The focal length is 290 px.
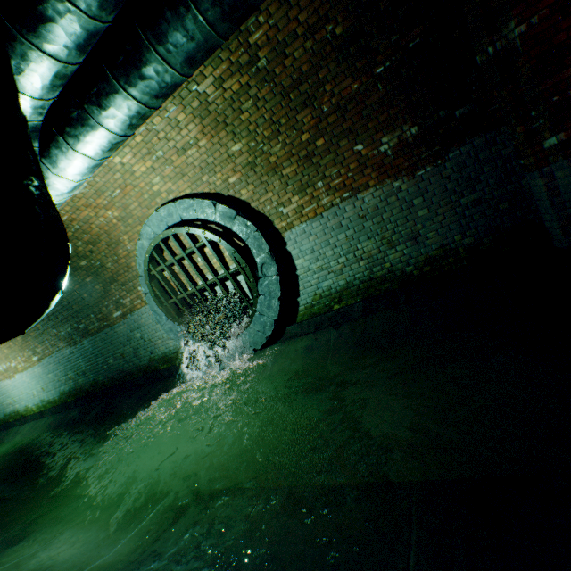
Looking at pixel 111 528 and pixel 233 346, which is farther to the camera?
pixel 233 346

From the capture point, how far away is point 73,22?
2246 mm

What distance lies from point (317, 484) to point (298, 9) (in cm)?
507

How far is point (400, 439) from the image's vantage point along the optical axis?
2518 mm

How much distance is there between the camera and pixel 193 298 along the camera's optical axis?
608 centimetres

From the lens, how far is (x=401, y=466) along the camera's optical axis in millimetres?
2248

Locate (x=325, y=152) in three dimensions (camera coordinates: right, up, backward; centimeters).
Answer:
(63, 211, -451)

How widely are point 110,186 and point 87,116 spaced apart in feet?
8.60

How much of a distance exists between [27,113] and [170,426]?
4.97m

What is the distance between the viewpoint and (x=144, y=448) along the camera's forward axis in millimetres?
4836

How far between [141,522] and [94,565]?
0.46 meters

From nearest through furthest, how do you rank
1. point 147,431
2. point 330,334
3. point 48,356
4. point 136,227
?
point 330,334 → point 147,431 → point 136,227 → point 48,356

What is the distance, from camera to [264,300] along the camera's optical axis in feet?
17.6

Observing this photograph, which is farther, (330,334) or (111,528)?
(330,334)

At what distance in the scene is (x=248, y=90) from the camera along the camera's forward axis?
4.09 metres

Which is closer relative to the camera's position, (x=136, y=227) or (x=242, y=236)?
(x=242, y=236)

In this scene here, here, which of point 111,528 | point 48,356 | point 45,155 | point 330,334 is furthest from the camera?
point 48,356

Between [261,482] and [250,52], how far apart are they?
5.03 m

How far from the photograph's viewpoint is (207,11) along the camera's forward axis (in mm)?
2301

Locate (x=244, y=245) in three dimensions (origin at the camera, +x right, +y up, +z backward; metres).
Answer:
(-0.75, 0.73, -5.25)

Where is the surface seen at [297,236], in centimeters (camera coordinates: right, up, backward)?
(22, 87, -512)

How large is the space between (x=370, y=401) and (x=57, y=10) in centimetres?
448

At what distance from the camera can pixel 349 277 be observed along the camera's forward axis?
496 cm
